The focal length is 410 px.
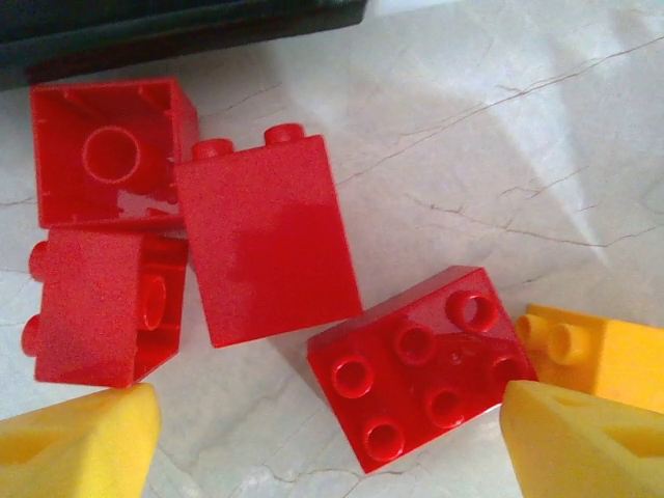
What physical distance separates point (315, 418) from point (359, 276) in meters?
0.041

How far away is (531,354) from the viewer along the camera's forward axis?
10.4 cm

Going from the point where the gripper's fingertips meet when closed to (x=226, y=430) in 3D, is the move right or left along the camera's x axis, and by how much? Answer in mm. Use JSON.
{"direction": "left", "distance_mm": 28}

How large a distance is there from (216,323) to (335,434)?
0.055 metres

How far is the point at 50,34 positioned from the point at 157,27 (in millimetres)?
21

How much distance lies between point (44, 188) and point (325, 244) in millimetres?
62

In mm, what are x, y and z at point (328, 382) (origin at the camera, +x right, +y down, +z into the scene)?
(1, 30, 93)

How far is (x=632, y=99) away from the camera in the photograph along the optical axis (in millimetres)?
119

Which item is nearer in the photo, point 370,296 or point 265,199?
point 265,199

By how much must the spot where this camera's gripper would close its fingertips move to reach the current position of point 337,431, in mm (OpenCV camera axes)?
(2, 15, 21)

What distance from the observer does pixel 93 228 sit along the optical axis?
0.085 m

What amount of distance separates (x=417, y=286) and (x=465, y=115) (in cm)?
5.1

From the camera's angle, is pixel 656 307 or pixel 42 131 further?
pixel 656 307

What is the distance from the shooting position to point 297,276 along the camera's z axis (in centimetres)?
8.2

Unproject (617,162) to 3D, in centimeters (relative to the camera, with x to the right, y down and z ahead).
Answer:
(8.6, -2.6, 11.9)

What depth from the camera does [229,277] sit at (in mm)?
81

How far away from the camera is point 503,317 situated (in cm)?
9.5

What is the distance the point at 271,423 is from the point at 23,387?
6.8 centimetres

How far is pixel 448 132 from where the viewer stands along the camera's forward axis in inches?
4.58

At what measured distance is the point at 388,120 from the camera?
11.6 centimetres

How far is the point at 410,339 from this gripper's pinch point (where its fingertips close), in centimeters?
2.4

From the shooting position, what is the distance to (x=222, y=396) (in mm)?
112

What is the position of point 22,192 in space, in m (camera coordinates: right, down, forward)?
(-0.083, -0.016, 0.110)

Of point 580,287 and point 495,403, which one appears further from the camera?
point 580,287

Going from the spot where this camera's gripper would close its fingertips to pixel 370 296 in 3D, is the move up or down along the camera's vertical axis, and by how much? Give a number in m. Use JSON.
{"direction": "up", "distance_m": 0.022}
